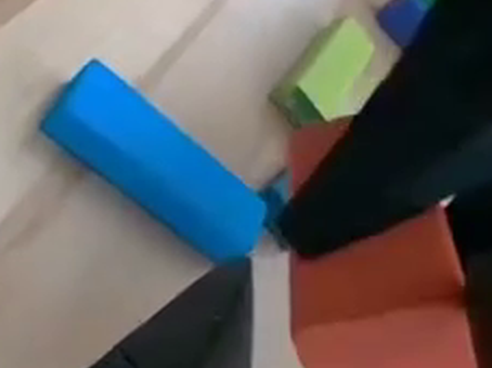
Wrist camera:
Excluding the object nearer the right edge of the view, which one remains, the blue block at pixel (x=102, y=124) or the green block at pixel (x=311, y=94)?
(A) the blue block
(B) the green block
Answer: (A)
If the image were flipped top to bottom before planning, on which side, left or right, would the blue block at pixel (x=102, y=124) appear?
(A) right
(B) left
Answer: (B)
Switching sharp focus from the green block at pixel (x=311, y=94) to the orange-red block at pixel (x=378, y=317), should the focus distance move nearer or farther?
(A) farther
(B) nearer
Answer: (B)
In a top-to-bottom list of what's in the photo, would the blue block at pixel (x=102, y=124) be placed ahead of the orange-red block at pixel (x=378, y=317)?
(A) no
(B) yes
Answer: (B)
